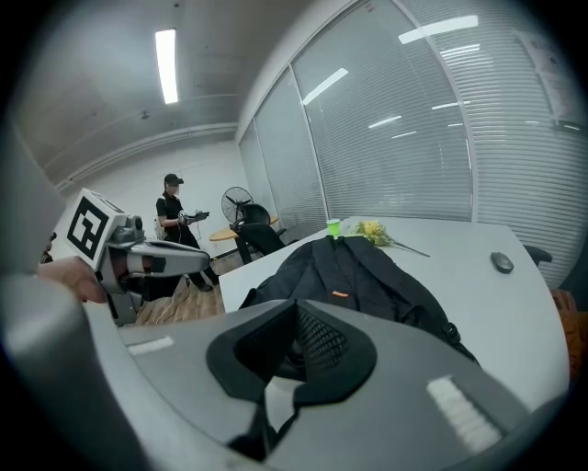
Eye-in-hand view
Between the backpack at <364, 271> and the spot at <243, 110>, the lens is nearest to the backpack at <364, 271>.
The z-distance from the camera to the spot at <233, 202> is 8.9ft.
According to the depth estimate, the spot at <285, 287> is 1.1ft from the camera.
